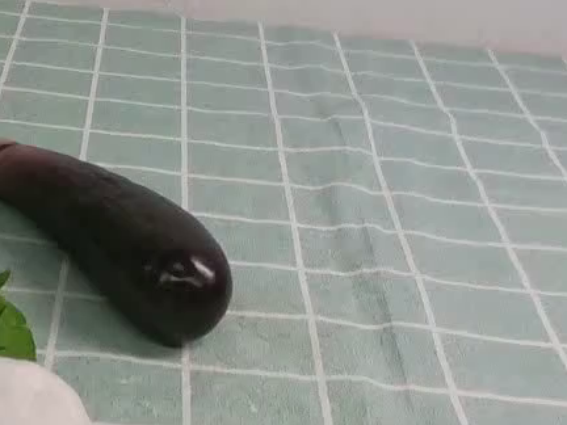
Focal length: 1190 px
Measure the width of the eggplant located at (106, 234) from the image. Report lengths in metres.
0.038

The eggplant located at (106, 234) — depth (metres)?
0.429

